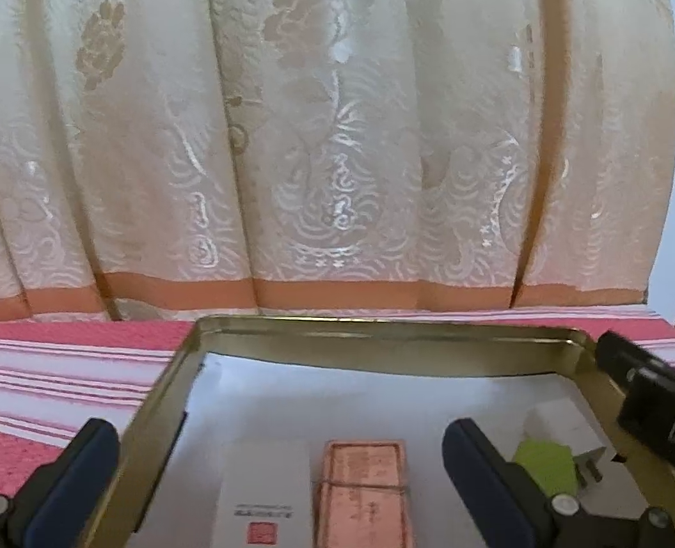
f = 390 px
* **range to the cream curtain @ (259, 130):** 303 millimetres
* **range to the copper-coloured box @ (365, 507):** 151 millimetres
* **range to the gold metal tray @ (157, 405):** 173 millimetres
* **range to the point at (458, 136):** 327 millimetres
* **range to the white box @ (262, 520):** 132 millimetres
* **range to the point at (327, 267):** 353 millimetres
